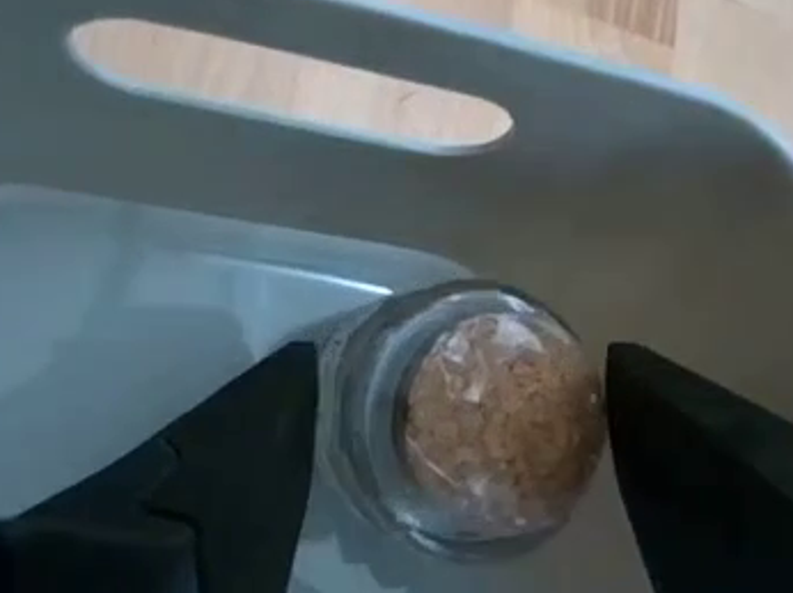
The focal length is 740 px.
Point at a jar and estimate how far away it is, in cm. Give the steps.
Location: (461, 440)
Endpoints: (461, 282), (461, 557)
Size in pixels = 557 − 282 = 275 px
Physical size ≈ 3.6 cm
Depth = focal length × physical size / size in pixels = 740 × 3.6 / 275 = 9.7 cm
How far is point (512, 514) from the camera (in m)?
0.094
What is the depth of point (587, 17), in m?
0.189
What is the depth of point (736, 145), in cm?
9.4
